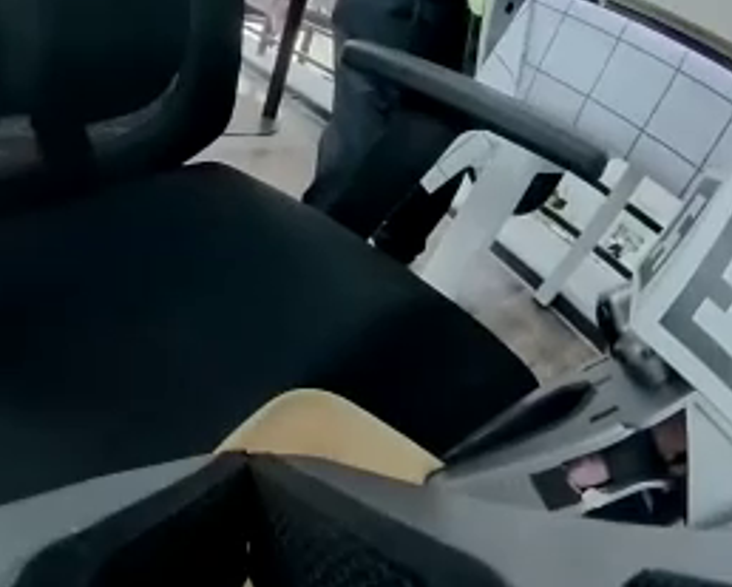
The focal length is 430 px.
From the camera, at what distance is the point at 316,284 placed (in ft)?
1.157

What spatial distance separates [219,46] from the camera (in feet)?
1.160

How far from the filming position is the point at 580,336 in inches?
57.28

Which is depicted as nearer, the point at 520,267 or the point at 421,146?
the point at 421,146

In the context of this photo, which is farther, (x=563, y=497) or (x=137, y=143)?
(x=137, y=143)

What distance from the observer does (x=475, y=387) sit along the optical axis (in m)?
0.359

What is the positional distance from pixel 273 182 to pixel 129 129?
3.660 ft

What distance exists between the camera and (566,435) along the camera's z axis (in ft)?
0.590

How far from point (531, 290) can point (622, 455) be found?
1473 millimetres

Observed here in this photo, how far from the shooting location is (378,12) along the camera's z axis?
2.283 feet

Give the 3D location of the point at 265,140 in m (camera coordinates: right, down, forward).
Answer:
(-0.402, -0.639, 1.661)

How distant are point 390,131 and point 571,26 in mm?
251

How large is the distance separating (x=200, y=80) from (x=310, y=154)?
1405 millimetres

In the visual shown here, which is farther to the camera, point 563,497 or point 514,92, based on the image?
point 514,92

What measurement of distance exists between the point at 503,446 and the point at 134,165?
0.383 meters

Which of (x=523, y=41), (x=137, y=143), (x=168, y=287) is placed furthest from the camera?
(x=523, y=41)

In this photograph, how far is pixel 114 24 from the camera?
0.259 meters

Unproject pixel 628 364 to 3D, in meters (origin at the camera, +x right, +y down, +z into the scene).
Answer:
(0.123, 0.034, 0.196)

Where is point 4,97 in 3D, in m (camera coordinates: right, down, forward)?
(-0.254, -0.139, 0.213)

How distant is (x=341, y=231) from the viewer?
430 mm

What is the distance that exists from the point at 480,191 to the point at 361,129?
32.6cm

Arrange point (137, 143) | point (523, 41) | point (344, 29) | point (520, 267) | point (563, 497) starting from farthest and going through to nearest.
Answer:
point (520, 267) → point (344, 29) → point (523, 41) → point (137, 143) → point (563, 497)

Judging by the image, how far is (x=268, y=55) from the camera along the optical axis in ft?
7.990
